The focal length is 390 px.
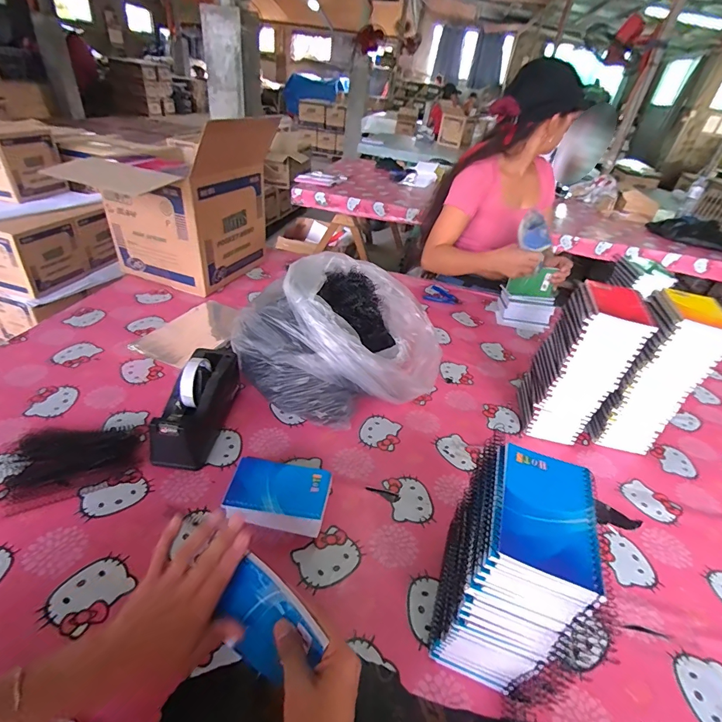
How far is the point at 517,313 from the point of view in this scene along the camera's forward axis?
1129 mm

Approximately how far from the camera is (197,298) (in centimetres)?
104.8

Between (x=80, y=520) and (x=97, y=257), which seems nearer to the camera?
(x=80, y=520)

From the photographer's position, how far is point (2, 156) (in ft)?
6.397

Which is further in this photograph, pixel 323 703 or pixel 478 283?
pixel 478 283

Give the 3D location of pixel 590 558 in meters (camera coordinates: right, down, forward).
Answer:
(0.187, 0.161, 0.320)

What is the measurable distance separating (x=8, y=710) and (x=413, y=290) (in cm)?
115.6

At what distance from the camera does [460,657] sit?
1.397ft

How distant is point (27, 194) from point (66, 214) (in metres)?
0.370

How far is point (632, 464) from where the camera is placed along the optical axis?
0.730 meters

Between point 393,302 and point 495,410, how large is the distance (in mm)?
315

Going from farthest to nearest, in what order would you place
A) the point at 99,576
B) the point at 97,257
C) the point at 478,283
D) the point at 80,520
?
the point at 97,257 > the point at 478,283 > the point at 80,520 > the point at 99,576

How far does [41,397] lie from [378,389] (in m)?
0.613

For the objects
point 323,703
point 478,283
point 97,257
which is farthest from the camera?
point 97,257

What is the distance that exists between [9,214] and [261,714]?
2.474 meters

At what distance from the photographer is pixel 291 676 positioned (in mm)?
333

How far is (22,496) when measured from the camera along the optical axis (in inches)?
21.64

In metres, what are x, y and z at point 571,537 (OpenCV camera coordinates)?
(0.180, 0.151, 0.335)

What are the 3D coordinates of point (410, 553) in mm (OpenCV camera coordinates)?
(69, 267, 544)

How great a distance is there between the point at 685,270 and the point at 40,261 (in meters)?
3.212

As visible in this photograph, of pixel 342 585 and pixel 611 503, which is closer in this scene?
pixel 342 585

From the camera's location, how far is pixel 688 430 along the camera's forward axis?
841 mm

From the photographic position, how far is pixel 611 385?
0.639 metres
